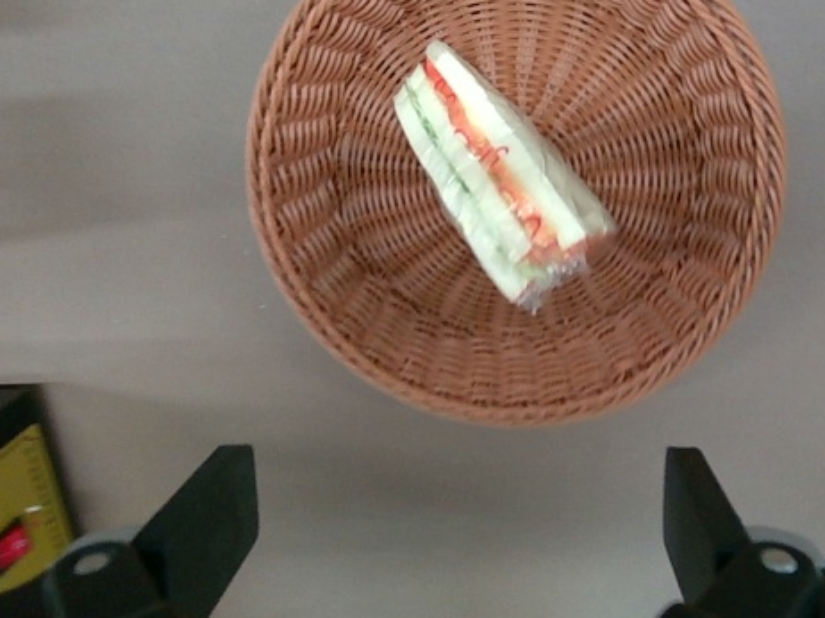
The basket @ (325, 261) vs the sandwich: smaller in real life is the sandwich.
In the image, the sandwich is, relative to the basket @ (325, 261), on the right.
